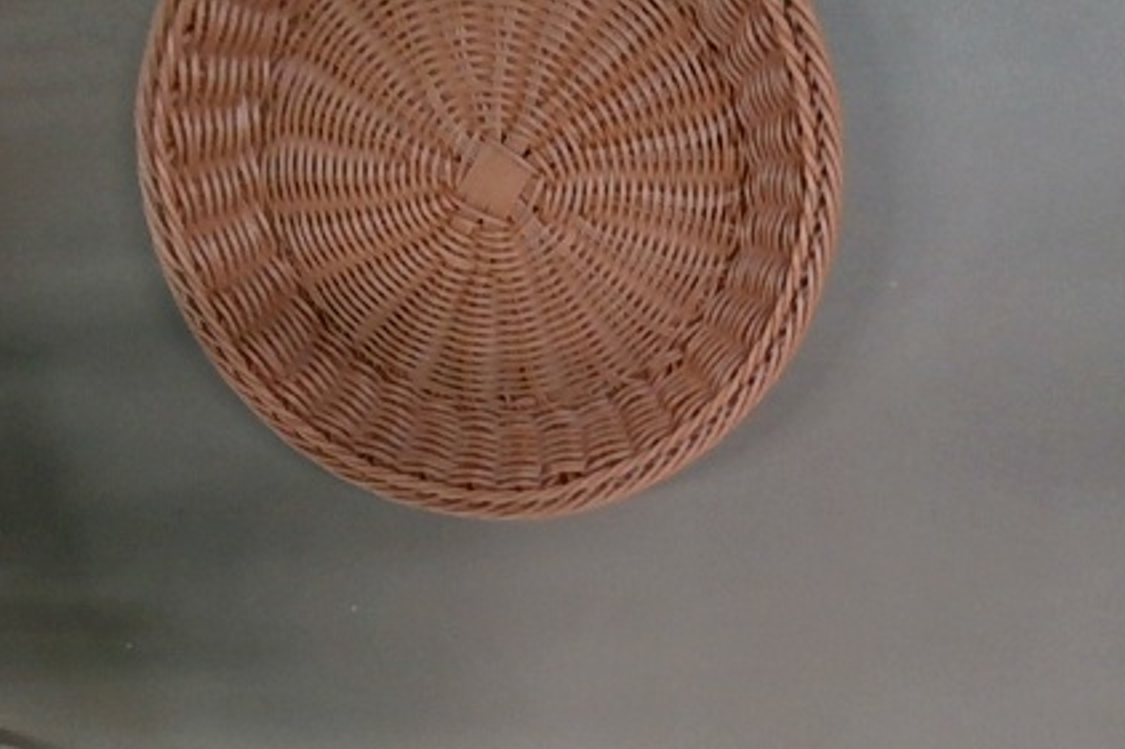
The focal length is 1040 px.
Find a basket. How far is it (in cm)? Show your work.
Location: (489, 115)
Opposite edges: (142, 183), (838, 183)
Span in pixels = 838 − 142 = 696 px
Real span ≈ 29.0 cm
Depth = focal length × real span ÷ span in pixels = 1040 × 29.0 ÷ 696 = 43.3 cm
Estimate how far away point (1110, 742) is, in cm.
57.4
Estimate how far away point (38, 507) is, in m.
0.552
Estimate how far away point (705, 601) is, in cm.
55.3
